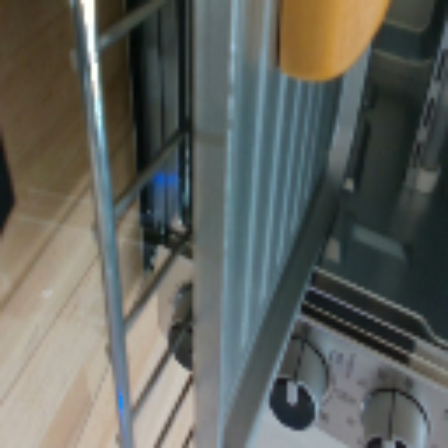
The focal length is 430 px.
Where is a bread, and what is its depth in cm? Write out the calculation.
Pixel: (334, 33)
Opposite edges: (281, 40), (369, 40)
Size in the image = 369 - 281 = 88 px
Actual size: about 2.8 cm
Depth = focal length * actual size / size in the image = 430 * 2.8 / 88 = 13.7 cm
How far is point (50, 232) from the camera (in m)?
0.207
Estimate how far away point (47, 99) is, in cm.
18.7
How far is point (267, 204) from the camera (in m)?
0.177
